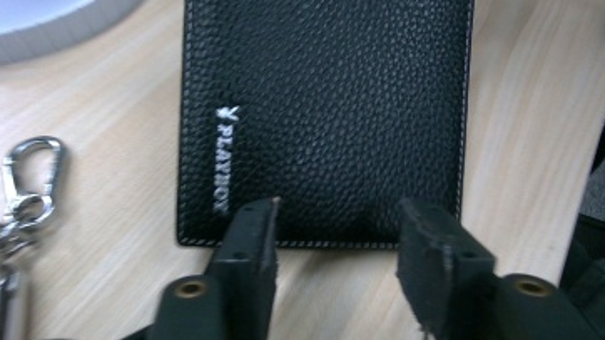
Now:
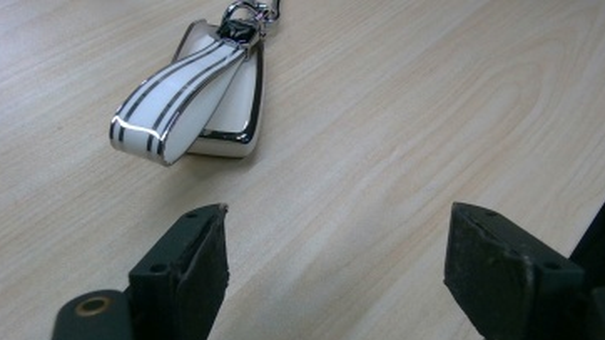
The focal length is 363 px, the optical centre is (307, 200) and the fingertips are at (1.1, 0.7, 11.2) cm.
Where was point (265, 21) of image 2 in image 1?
[28, 225]
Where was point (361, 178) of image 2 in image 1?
out of view
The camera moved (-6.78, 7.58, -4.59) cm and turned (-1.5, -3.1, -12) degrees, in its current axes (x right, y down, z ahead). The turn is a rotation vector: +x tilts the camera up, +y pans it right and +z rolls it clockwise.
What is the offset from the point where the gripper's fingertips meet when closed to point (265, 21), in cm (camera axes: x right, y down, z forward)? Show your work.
Same point in image 1: (28, 225)
Lens distortion: small
With the camera's turn undone = (28, 225) rotated by (1.5, 3.1, 12) degrees = (60, 160)
Parallax in x = 60 - 265 = -205 px
Pixels from centre = 60 - 307 = -247 px
Depth = (focal length · move right - pixels from centre · move ahead) / parallax = (363 · (-6.78) - (-247) · (-4.59)) / (-205) = (-2461.14 - 1133.73) / (-205) = -3594.87 / (-205) = 17.5 cm
Right of the camera = (x - centre x) · depth / focal length = (265 - 307) · 17.5 / 363 = -2.0 cm
Down from the camera = (y - centre y) · depth / focal length = (21 - 200) · 17.5 / 363 = -8.6 cm
Offset = (right, down, depth) - fingertips = (-2.0, -8.6, 17.5) - (1.1, 0.7, 11.2) = (-3.1, -9.3, 6.3) cm
Between the fingers? no
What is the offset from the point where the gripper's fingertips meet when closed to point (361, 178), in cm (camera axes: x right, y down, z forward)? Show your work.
Same point in image 1: out of view, so can't triangulate
Depth ≈ 15.1 cm
Right of the camera = (x - centre x) · depth / focal length = (361 - 307) · 15.1 / 363 = 2.2 cm
Down from the camera = (y - centre y) · depth / focal length = (178 - 200) · 15.1 / 363 = -0.9 cm
Offset = (right, down, depth) - fingertips = (2.2, -0.9, 15.1) - (1.1, 0.7, 11.2) = (1.1, -1.6, 3.9) cm
Between the fingers? no
